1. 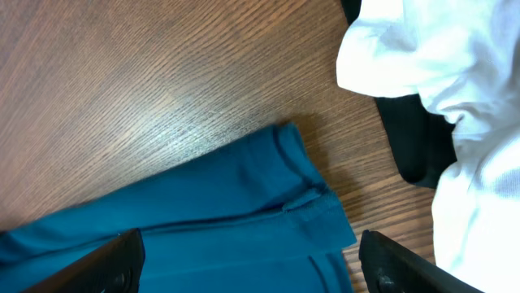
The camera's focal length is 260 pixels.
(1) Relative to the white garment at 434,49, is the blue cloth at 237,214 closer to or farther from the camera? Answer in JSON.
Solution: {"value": "farther"}
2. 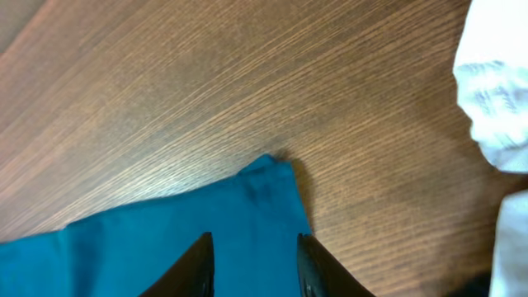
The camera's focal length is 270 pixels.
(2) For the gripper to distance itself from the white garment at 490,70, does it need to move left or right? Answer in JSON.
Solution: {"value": "left"}
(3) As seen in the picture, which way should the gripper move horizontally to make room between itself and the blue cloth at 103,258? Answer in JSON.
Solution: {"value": "right"}
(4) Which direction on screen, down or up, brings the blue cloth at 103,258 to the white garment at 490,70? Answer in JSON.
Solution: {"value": "up"}
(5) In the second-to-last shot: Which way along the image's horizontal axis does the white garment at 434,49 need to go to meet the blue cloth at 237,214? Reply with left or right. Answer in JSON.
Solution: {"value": "left"}
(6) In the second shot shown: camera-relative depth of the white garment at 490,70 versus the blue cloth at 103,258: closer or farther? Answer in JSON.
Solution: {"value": "closer"}
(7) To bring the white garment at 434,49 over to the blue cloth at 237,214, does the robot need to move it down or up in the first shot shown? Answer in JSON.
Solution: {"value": "down"}
